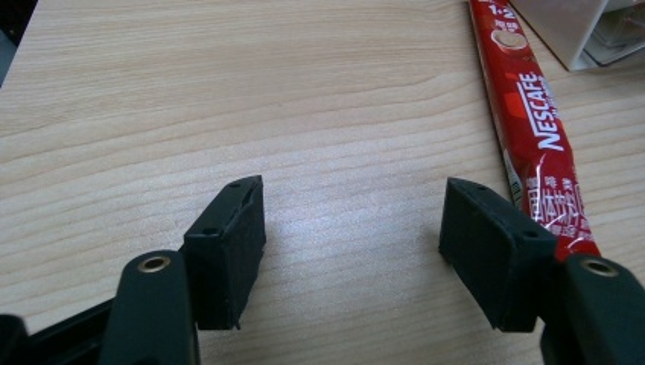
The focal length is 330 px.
### How far into the scene is the red coffee stick seen at x=536, y=130, counting from the camera? Use a full sentence.
As far as I can tell, the red coffee stick seen at x=536, y=130 is 4.4 in from the camera.

### Depth reading at point x=568, y=271? Use a full sentence.
The photo places point x=568, y=271 at a depth of 2.3 in.

### Tell me how far into the scene point x=489, y=55 sits, measured from the camera. Use a full sentence.
Point x=489, y=55 is at a depth of 5.6 in.

### Find the real distance, not the image one, between point x=411, y=88 and point x=257, y=46. Use a full sentence.
The estimated distance from point x=257, y=46 to point x=411, y=88 is 2.9 in.

### I need to know which is nearer the camera, point x=633, y=193 or point x=257, y=46. Use a full sentence.
Looking at point x=633, y=193 and point x=257, y=46, what sits nearer the lens is point x=633, y=193.

### What's the length of the vector from point x=633, y=193 to point x=387, y=146? Use a full sentence.
A straight line from point x=633, y=193 to point x=387, y=146 would be 3.5 in long.

### Camera distance of point x=387, y=146? Use a full sentence.
The z-distance from the camera to point x=387, y=146 is 5.1 in.

### Where along the depth axis is point x=411, y=88, counting from the camera? Use a full sentence.
The depth of point x=411, y=88 is 5.7 in.

